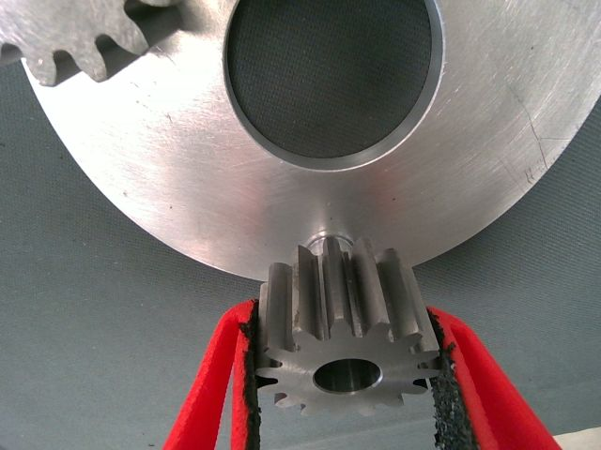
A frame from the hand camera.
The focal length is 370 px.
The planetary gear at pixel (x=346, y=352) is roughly 4 centimetres across.
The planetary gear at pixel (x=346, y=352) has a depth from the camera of 8 centimetres.
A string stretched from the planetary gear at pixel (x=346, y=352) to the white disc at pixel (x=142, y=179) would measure 7 centimetres.
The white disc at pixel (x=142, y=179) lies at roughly 9 centimetres from the camera.
